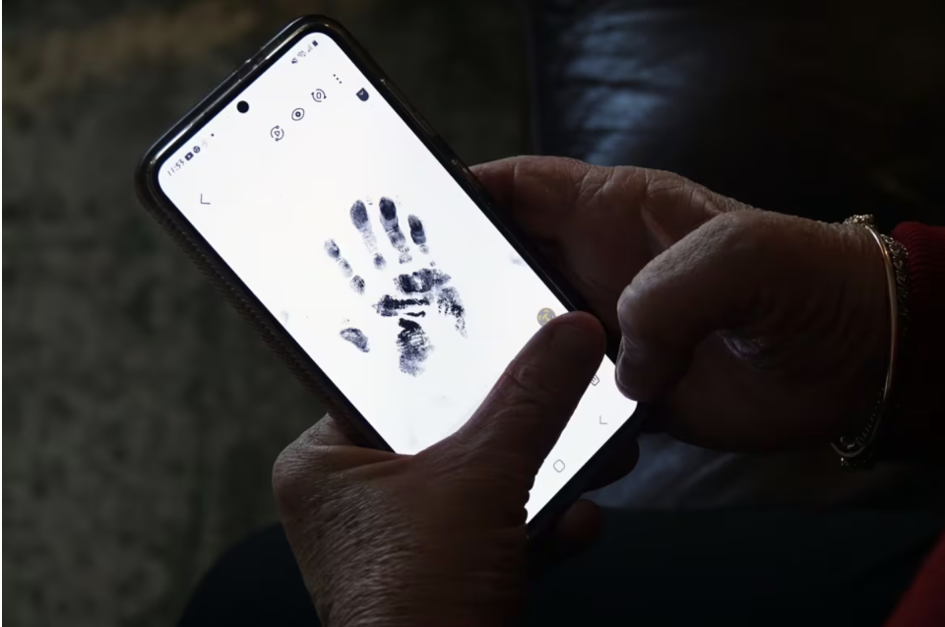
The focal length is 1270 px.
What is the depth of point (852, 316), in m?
0.341
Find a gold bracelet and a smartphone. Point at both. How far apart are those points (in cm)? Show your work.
Gold bracelet: pixel (898, 316), depth ≈ 33.6 cm
Smartphone: pixel (365, 249), depth ≈ 36.1 cm
Difference across the image ≈ 14.4 cm
Depth difference = 36.1 − 33.6 = 2.5 cm
Total distance = √(difference across the image² + depth difference²) = √(14.4² + 2.5²) = 14.6 cm
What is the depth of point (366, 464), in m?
0.335
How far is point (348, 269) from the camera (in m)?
0.361
